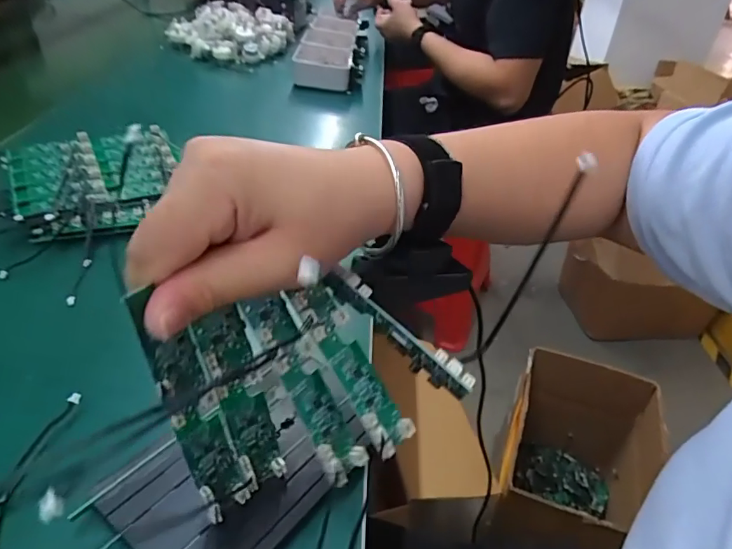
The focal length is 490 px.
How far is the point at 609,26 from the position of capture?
225.1 cm

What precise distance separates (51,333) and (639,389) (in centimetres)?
91.7

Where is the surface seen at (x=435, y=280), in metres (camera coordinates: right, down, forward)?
(0.042, 0.004, 0.285)

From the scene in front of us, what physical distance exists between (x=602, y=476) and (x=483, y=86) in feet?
2.746

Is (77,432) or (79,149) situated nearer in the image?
(77,432)

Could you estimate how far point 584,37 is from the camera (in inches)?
84.90

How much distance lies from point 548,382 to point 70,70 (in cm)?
142.8

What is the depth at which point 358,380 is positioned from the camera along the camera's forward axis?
0.840ft

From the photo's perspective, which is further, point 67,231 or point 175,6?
point 175,6

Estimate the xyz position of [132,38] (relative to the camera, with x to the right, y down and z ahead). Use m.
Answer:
(-0.570, -0.583, 1.263)

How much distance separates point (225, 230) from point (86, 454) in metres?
0.180

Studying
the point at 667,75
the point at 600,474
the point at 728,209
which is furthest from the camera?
the point at 667,75

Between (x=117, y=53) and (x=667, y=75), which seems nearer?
(x=117, y=53)

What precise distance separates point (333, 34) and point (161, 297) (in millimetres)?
924

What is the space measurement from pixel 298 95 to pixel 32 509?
70.8cm

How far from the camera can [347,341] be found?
26.0cm

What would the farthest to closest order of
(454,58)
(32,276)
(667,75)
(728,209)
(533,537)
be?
(667,75)
(454,58)
(533,537)
(32,276)
(728,209)

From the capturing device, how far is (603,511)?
92.2 centimetres

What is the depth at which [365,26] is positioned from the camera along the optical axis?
3.738ft

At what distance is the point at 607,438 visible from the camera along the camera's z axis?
97.8 cm

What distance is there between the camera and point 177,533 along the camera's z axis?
10.38 inches

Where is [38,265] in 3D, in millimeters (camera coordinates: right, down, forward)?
(-270, -8, 434)

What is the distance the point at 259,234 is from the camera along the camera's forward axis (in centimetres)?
21.6
